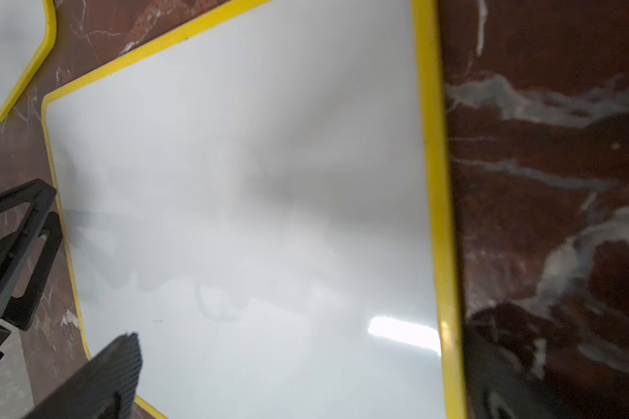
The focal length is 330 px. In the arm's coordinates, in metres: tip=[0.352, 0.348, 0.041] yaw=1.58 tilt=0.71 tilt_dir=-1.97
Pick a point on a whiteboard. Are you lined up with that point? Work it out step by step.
Whiteboard: at (249, 161)
Spot straight below the gripper: (350, 302)
Offset right in the picture ~ -0.049 m
Offset up in the picture ~ 0.041 m
Picture right, in the arm's axes = (cos(yaw), sin(yaw)) = (cos(1.58), sin(1.58)) = (-0.009, 1.000)
Picture up, in the arm's axes = (-sin(yaw), cos(yaw)) = (-1.000, -0.009)
Move = offset right * picture right + offset up * picture up = -0.049 * (-0.009, 1.000) + 0.041 * (-1.000, -0.009) = (-0.041, -0.049) m
Goal = tip + move = (0.352, 0.348) + (-0.041, -0.049) = (0.311, 0.299) m
Distance to move = sqrt((-0.041)**2 + (-0.049)**2) = 0.064 m
Lined up (within 0.02 m)? 0.064 >= 0.02, so no
